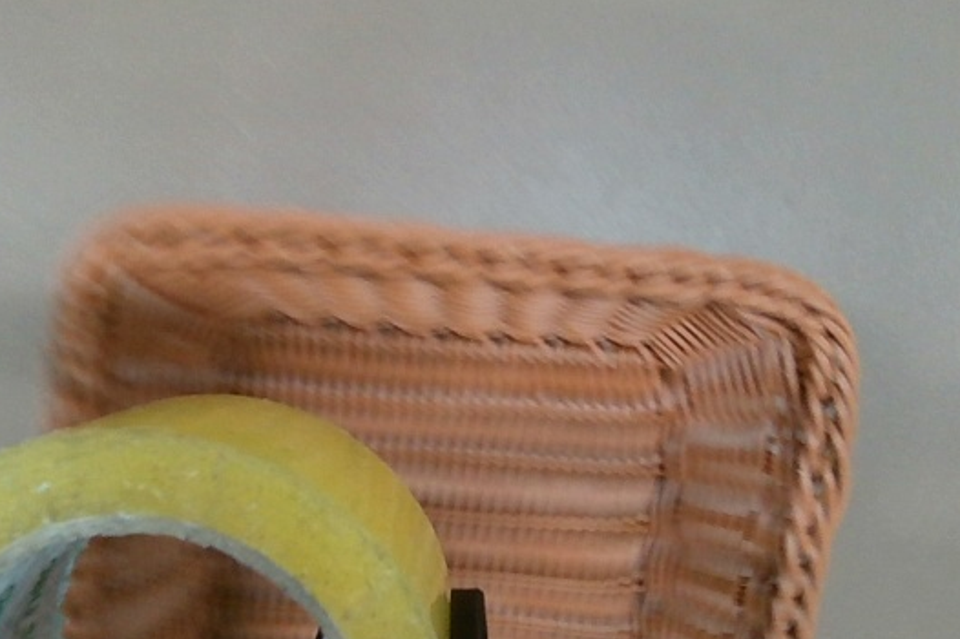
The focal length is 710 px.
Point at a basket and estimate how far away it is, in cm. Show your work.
Position in the image: (743, 426)
Edge pixels: (74, 261), (830, 536)
Size in the image = sqrt((830 - 74)^2 + (536 - 261)^2) = 804 px
True size: about 23.8 cm
Distance from the camera = focal length * true size / size in the image = 710 * 23.8 / 804 = 21.0 cm
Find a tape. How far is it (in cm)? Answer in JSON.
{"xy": [234, 488], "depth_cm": 11.5}
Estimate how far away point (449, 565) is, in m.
0.273
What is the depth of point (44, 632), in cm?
15.9
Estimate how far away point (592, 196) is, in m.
0.260
